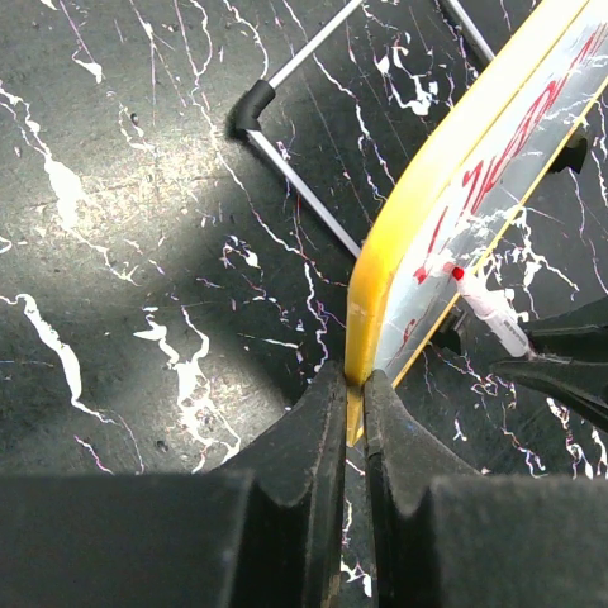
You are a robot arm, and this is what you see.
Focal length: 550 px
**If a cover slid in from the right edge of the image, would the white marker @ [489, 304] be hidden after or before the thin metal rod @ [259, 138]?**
before

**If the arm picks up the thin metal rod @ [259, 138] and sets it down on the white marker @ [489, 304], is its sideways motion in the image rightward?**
yes

